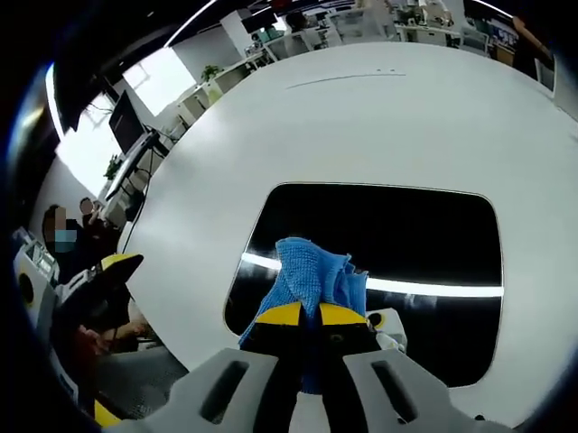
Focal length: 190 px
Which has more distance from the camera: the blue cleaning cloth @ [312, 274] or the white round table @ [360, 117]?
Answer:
the white round table
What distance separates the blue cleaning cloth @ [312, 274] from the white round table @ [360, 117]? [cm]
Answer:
23.7 centimetres
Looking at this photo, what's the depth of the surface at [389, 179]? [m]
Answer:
0.167 metres
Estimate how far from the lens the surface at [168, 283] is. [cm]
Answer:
21.0 centimetres
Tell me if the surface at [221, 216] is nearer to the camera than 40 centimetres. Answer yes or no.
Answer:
yes
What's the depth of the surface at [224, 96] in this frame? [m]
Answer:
0.715 metres
